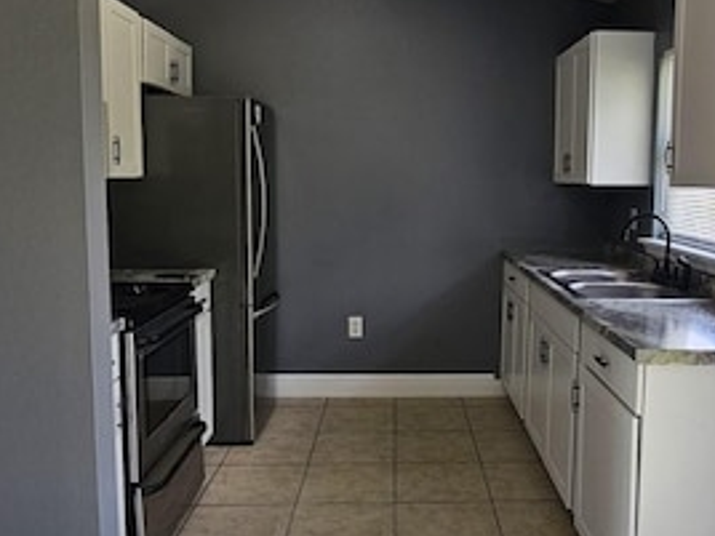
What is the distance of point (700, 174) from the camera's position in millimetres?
2322

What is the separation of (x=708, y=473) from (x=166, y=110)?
2873 millimetres

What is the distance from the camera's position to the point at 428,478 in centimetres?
344

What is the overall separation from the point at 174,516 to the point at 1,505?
93cm

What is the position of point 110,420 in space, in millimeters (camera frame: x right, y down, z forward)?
(-674, 420, 2228)

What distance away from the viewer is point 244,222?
3.81 metres

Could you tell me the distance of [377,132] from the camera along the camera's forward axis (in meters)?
4.52

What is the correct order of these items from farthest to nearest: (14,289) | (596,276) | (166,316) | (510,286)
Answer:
1. (510,286)
2. (596,276)
3. (166,316)
4. (14,289)

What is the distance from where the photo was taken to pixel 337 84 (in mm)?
4496

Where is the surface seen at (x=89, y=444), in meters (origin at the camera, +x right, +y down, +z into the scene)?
(-0.69, 0.46, 2.11)

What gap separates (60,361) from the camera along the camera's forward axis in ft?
6.83

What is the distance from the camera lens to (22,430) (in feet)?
6.93

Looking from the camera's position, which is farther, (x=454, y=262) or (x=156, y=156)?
(x=454, y=262)

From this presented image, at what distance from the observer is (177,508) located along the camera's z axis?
3011mm

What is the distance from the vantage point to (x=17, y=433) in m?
2.11

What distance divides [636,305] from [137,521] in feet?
6.13

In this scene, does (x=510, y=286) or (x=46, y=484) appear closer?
(x=46, y=484)

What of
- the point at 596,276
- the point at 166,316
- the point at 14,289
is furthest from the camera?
the point at 596,276

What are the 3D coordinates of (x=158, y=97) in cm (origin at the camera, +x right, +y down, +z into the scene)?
(-93, -83, 376)

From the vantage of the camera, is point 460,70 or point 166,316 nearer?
point 166,316

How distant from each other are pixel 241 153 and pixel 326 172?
0.88m

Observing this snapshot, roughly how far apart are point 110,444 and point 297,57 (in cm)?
286

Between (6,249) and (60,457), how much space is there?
0.56 m
